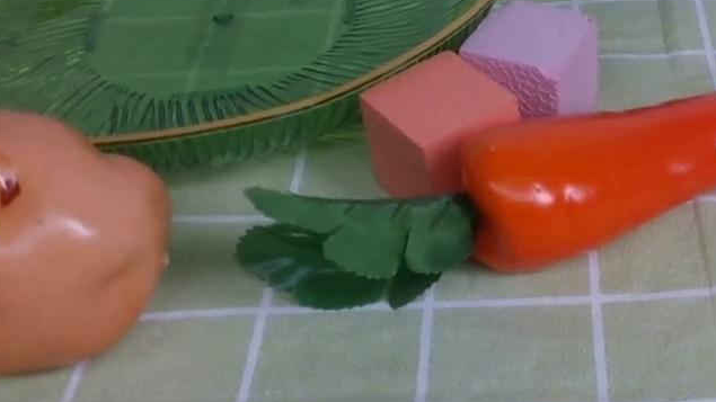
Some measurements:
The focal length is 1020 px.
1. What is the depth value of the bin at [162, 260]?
I can't spot any bin.
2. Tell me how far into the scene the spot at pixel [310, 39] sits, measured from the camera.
From where the picture was taken, the spot at pixel [310, 39] is about 0.403 m away.
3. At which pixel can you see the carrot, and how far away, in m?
[660, 151], 0.284 m
